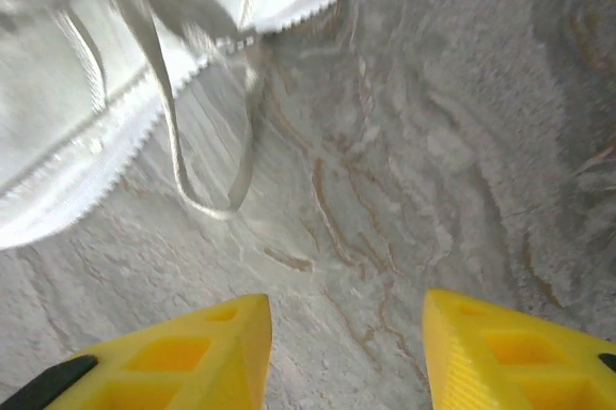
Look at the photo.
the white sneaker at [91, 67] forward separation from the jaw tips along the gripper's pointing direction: 4.9cm
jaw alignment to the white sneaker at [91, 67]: left: 7.3cm; up: 4.4cm
